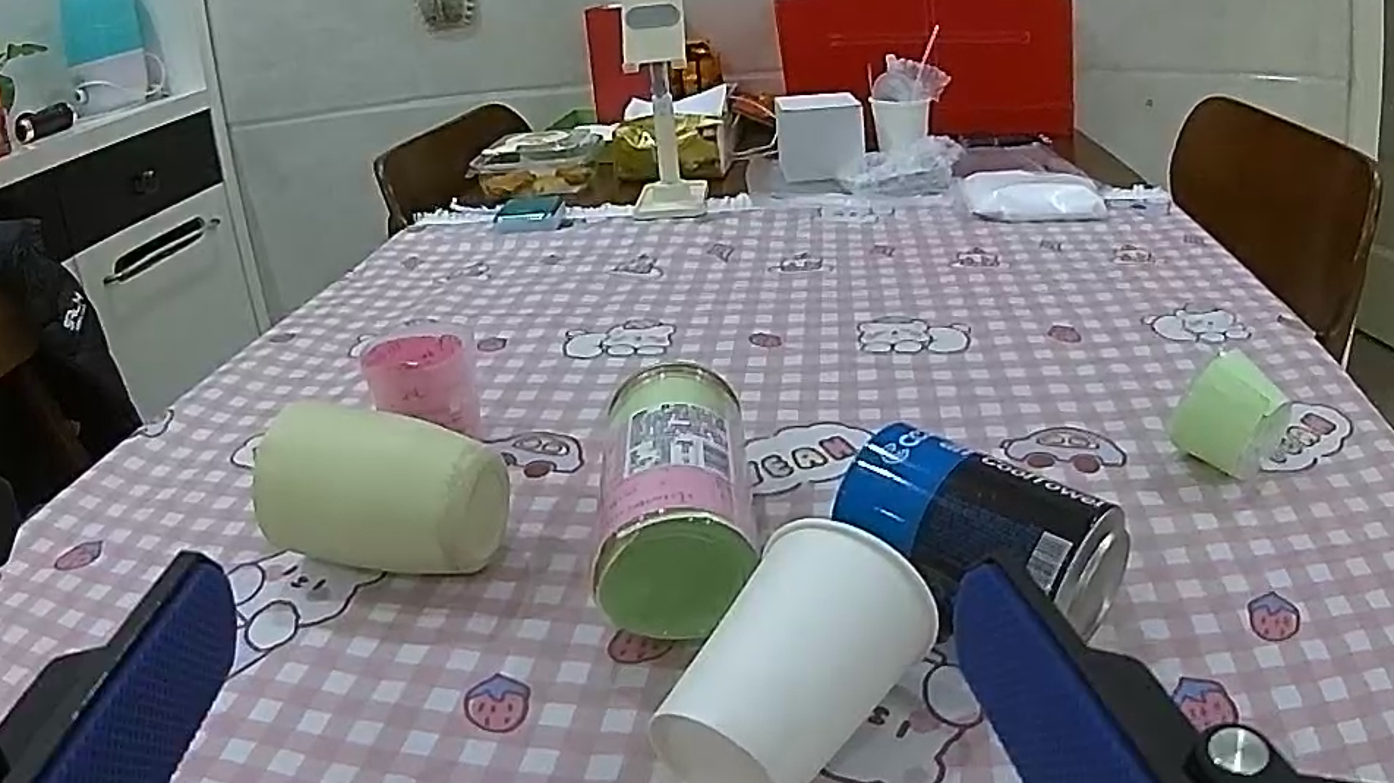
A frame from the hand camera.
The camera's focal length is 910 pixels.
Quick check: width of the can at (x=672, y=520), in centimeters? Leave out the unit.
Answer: 5.9
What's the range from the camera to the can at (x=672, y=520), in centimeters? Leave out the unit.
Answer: 32.8
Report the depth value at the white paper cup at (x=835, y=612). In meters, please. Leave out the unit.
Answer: 0.274
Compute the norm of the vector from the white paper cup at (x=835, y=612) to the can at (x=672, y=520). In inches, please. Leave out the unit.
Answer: 3.0
